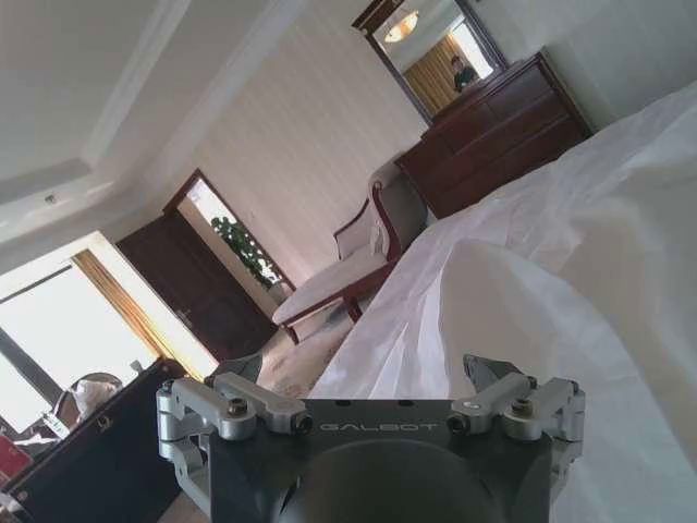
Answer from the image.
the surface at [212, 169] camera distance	182 inches
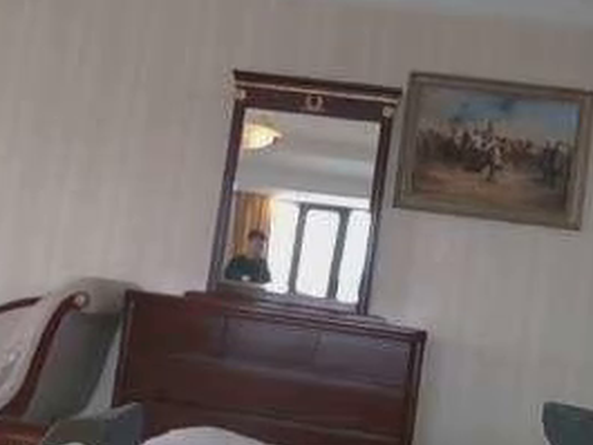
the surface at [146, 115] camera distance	158 inches
